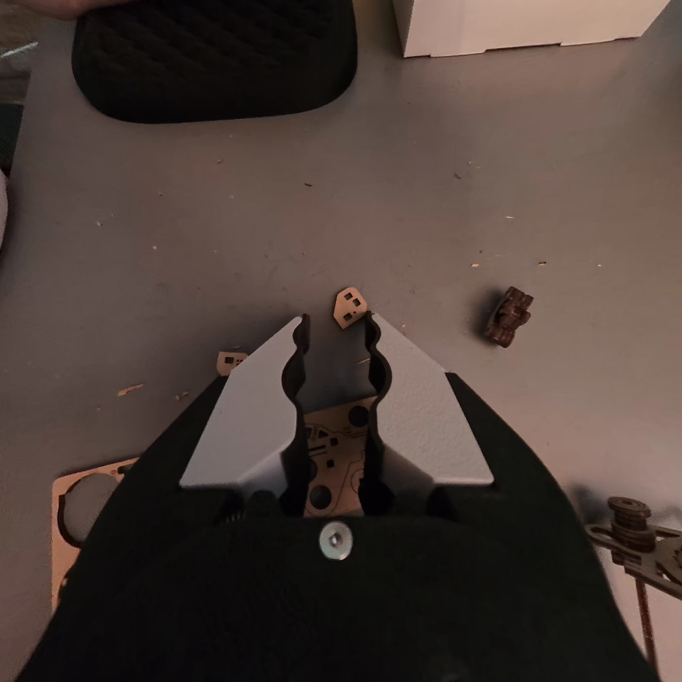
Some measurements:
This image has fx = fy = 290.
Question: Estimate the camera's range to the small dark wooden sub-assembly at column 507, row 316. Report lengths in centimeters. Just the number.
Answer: 14

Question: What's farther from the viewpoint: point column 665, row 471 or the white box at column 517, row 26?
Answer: white box at column 517, row 26

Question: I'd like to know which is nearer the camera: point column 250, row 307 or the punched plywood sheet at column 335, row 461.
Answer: punched plywood sheet at column 335, row 461

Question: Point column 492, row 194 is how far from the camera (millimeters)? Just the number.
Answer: 174

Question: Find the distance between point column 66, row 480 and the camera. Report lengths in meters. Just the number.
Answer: 0.14

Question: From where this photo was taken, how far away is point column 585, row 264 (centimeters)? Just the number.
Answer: 16

